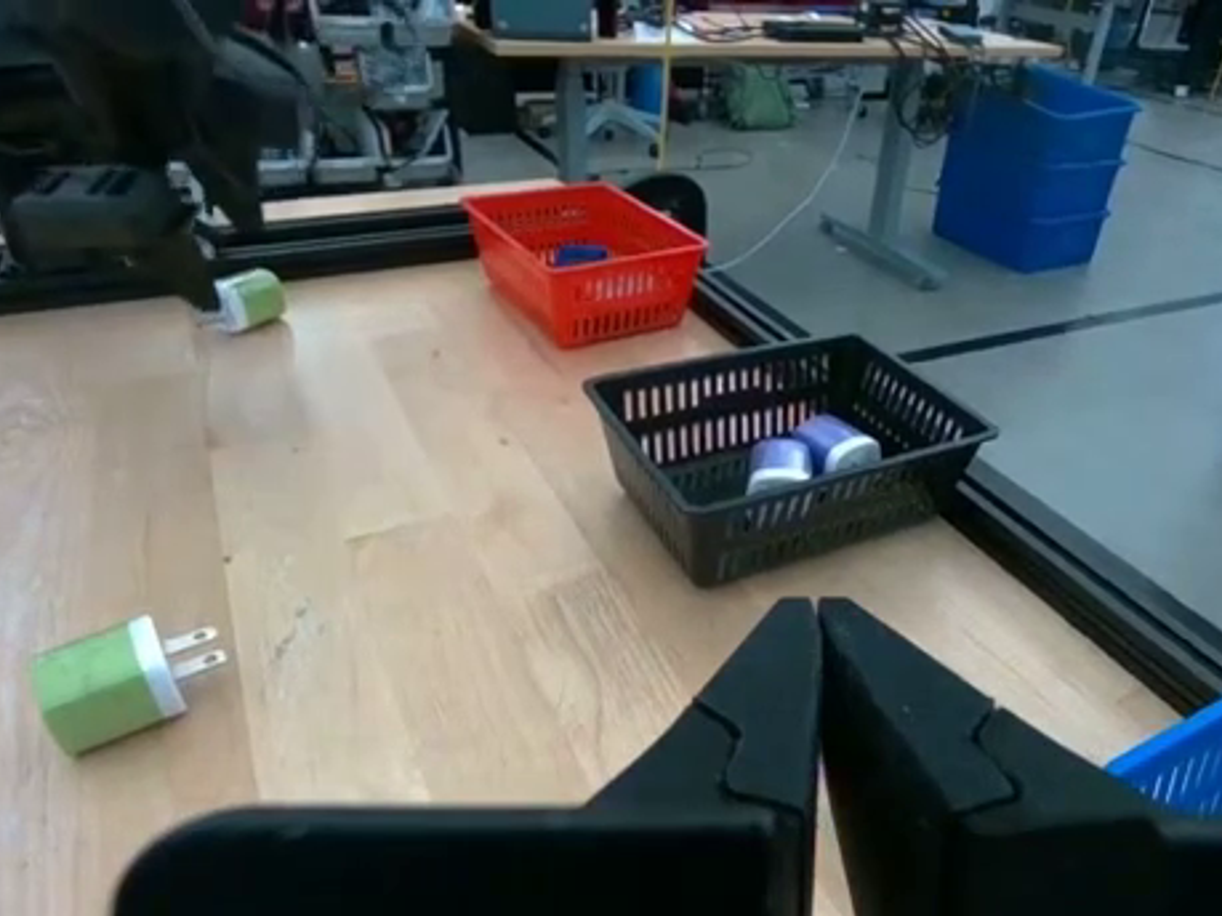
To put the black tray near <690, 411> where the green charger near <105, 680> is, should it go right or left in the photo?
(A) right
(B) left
B
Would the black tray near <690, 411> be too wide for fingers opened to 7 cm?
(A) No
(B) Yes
B
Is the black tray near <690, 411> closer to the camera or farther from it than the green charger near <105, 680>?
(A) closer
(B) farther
B
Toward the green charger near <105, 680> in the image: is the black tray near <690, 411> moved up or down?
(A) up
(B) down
B
